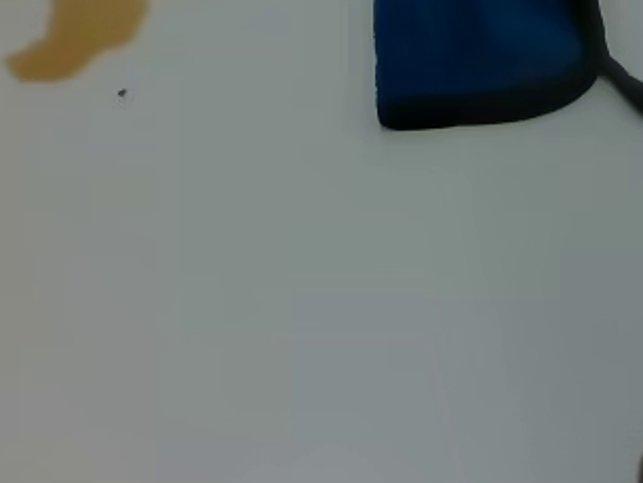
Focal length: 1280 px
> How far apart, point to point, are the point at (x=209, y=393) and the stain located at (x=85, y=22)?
0.208 m.
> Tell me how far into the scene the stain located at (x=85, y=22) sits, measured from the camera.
0.625 m.
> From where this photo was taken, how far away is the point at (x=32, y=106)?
0.604 m.
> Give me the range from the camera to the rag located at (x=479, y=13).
0.587 m.
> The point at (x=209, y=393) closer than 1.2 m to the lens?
Yes.
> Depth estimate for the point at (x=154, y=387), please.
0.527 m.
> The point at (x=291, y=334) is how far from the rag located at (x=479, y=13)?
0.176 m.
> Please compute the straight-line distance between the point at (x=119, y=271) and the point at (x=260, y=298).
0.063 m.
